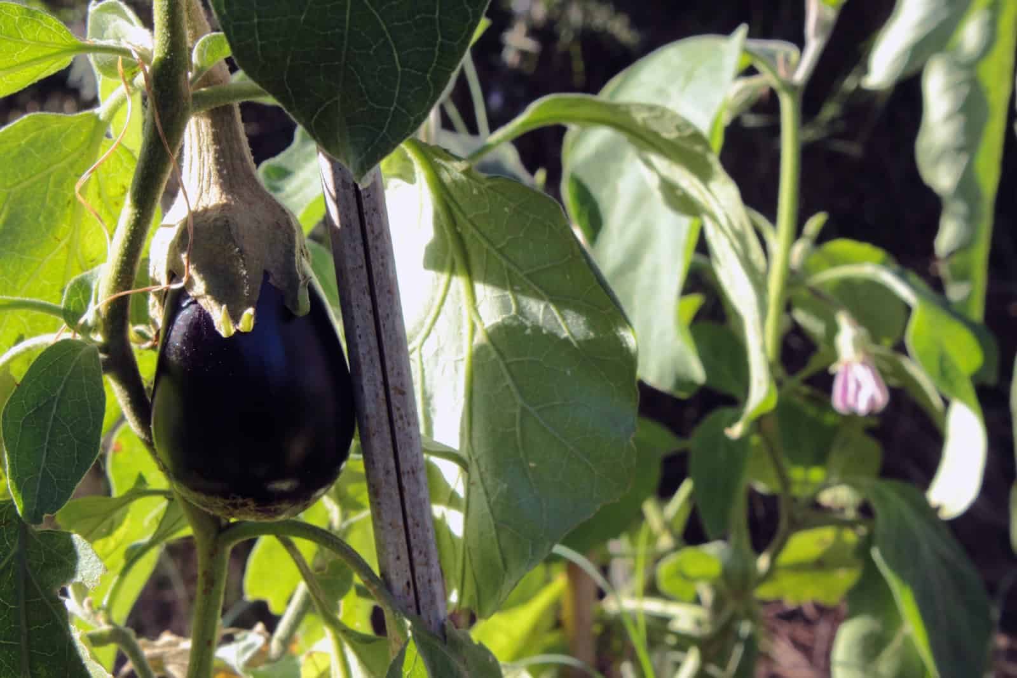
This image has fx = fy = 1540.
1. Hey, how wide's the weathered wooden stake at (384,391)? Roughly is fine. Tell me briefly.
About 1 in across.
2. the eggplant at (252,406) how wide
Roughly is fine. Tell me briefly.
The eggplant at (252,406): about 3 in.
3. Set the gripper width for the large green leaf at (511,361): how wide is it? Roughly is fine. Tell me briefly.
About 4 in, judging by the image.
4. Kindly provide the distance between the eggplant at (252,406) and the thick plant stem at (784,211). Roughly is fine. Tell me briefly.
About 27 in, straight-line.
